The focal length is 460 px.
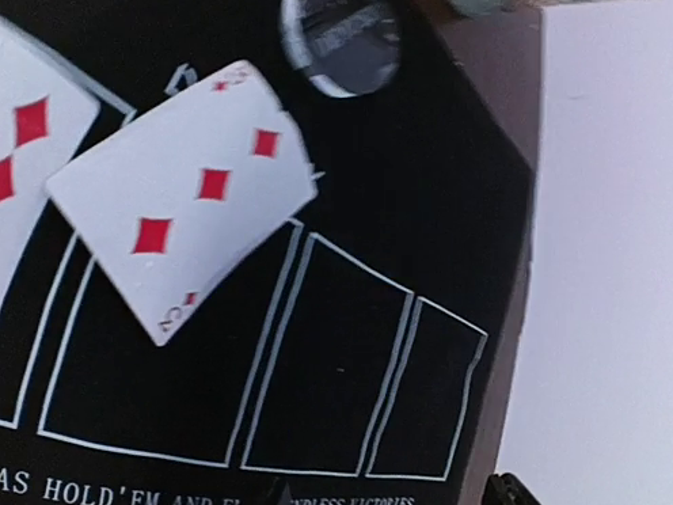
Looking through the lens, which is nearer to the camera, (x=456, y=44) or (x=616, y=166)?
(x=456, y=44)

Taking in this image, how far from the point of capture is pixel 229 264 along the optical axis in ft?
0.498

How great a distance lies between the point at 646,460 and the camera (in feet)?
0.926

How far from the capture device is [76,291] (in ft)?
0.373

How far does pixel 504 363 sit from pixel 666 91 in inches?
12.24

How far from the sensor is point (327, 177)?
186 millimetres

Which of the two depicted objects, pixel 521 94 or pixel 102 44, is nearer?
pixel 102 44

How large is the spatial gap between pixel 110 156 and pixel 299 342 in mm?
99

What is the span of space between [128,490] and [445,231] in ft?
0.646

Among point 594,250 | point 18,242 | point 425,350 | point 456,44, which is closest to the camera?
point 18,242

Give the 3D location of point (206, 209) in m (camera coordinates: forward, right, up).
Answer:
(0.140, -0.041, 0.013)

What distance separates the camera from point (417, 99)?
8.95 inches

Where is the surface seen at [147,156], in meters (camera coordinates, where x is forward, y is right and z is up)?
(0.127, -0.056, 0.028)

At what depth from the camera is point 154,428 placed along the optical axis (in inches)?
5.13

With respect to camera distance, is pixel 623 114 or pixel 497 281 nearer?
pixel 497 281

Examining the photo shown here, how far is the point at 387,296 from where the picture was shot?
214 mm

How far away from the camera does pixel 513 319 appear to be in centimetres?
36.2

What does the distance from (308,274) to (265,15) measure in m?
0.102

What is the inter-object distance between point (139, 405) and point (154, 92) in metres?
0.095

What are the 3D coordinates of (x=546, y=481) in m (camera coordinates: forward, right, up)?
(0.327, 0.173, -0.194)

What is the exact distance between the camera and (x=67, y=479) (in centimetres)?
10.7

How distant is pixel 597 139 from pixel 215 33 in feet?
1.254

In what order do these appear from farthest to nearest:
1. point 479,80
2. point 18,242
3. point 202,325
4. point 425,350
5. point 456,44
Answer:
point 479,80 → point 456,44 → point 425,350 → point 202,325 → point 18,242
